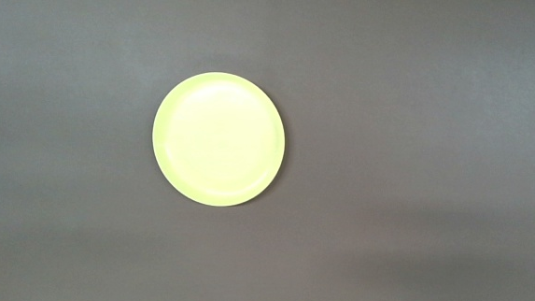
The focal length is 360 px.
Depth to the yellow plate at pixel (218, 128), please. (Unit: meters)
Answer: 0.514
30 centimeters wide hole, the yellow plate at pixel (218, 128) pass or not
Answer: Yes
